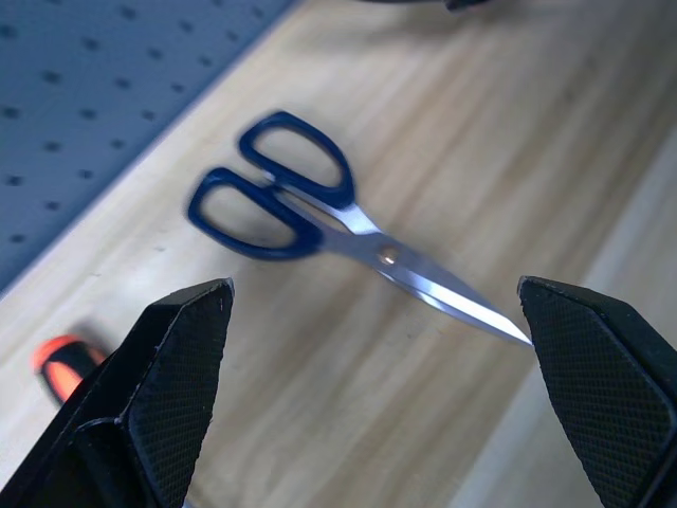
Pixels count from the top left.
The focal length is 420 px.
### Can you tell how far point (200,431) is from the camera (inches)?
Point (200,431) sits about 3.2 inches away.

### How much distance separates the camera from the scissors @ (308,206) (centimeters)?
21.5 centimeters, roughly.

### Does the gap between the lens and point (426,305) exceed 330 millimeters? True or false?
false

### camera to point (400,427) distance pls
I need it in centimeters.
Approximately 17.0 centimeters.

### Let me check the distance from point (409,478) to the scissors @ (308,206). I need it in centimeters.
Close to 13.2 centimeters.

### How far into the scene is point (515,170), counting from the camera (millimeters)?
205 millimeters from the camera.

